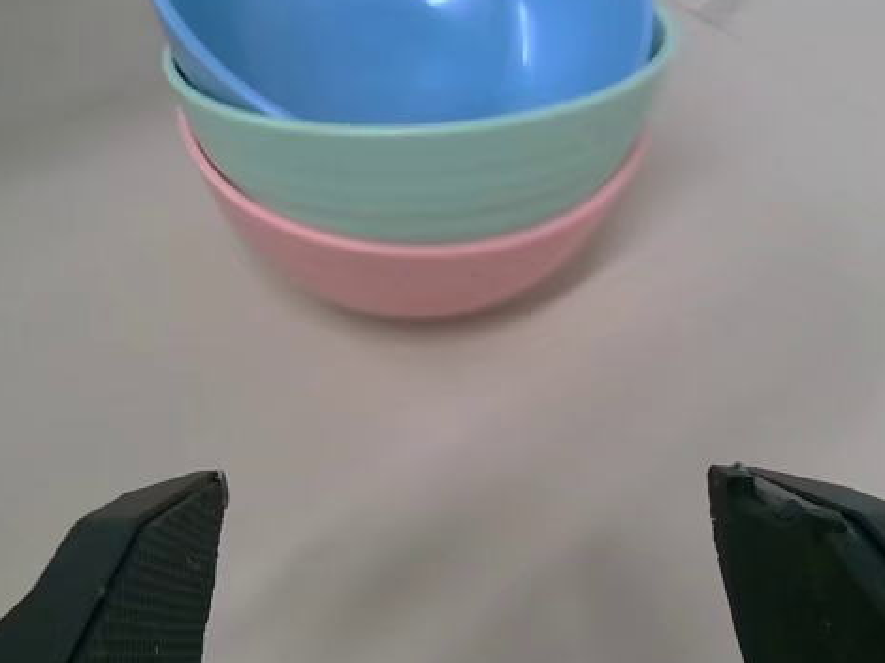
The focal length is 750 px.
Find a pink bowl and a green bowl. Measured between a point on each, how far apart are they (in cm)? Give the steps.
Pink bowl: pixel (411, 260), depth: about 19.5 cm
Green bowl: pixel (449, 164), depth: about 17.7 cm
Gap across the image: about 2.1 cm
Depth gap = 19.5 - 17.7 = 1.8 cm
Total distance = sqrt(gap across the image^2 + depth gap^2) = sqrt(2.1^2 + 1.8^2) = 2.8 cm
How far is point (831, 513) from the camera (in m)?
0.075
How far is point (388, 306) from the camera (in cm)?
21.6
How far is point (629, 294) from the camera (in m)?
0.255
